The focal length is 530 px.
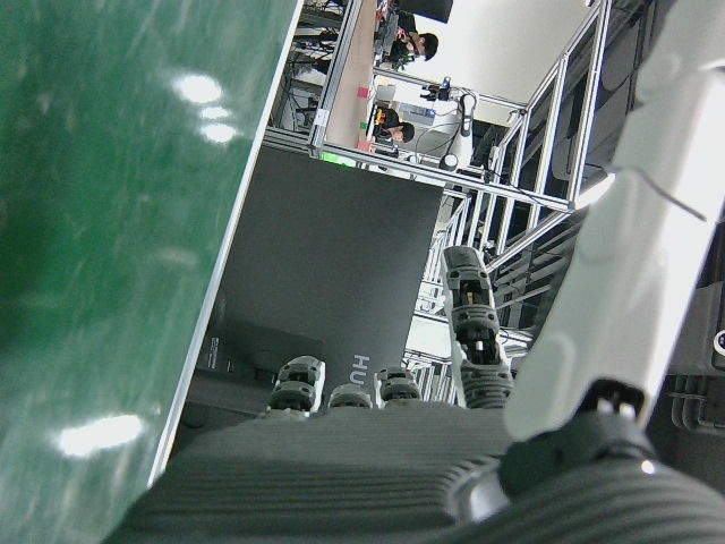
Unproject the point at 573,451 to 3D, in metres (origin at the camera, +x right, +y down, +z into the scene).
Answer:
(0.027, 0.023, 0.068)

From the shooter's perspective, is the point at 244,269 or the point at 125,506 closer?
the point at 125,506

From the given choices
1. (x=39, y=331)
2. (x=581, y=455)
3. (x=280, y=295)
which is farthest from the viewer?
(x=280, y=295)

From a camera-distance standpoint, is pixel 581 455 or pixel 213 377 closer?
pixel 581 455

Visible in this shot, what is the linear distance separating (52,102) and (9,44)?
0.015 m

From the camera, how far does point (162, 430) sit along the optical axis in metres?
0.234

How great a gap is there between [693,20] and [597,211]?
0.102ft

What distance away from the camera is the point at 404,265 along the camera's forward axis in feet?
2.000

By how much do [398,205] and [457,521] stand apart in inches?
21.27

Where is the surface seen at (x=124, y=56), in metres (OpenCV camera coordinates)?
(-0.053, -0.049, 0.116)

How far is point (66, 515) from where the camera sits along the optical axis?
0.153m

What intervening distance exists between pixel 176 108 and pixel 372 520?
0.417ft

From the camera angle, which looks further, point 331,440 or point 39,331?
point 39,331

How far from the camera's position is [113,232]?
0.444 ft

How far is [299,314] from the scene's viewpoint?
0.633m

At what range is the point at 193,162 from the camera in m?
0.181

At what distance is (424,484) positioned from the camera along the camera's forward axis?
78 millimetres

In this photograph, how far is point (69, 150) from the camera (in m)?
0.106

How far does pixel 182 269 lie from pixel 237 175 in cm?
6.3

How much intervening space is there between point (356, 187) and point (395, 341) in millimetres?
187

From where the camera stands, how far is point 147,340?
0.184 meters

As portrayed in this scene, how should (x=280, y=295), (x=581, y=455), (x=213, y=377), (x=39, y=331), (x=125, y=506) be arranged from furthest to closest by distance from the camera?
(x=280, y=295) → (x=213, y=377) → (x=125, y=506) → (x=39, y=331) → (x=581, y=455)

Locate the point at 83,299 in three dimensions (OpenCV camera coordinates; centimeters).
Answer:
(-6.9, 0.6, 12.9)
